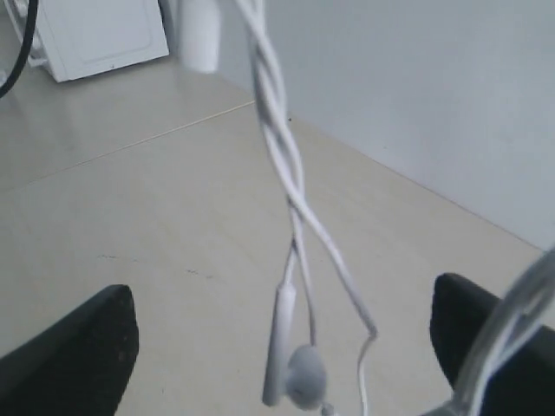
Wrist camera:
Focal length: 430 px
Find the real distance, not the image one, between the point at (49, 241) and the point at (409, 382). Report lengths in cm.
49.9 centimetres

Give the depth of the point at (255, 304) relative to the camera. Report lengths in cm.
49.6 centimetres

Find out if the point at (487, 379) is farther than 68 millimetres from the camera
Yep

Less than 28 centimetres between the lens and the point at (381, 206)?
Nope

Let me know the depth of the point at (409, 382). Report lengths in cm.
41.2 centimetres

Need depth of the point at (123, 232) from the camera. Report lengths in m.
0.611 metres

